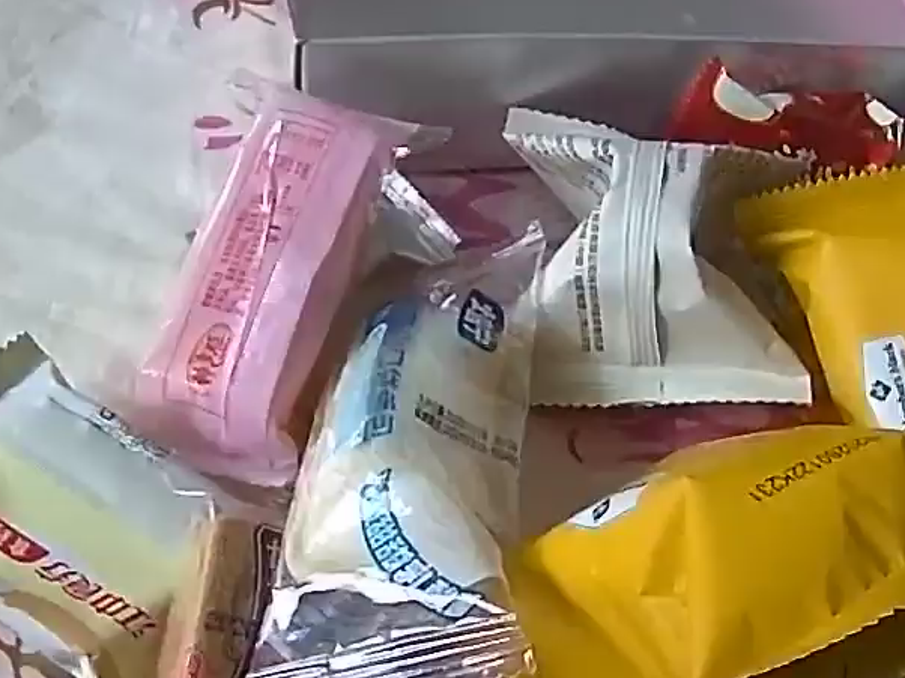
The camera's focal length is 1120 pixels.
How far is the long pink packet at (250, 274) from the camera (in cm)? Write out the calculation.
True span: about 3.6 cm
Endpoints: (190, 252), (339, 308)
Span in pixels = sqrt((339 - 190)^2 + (308 - 252)^2) = 159 px
Depth = focal length * true span / span in pixels = 1120 * 3.6 / 159 = 25.4 cm
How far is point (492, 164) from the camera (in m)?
0.302
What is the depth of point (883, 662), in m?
0.209
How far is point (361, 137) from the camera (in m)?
0.247
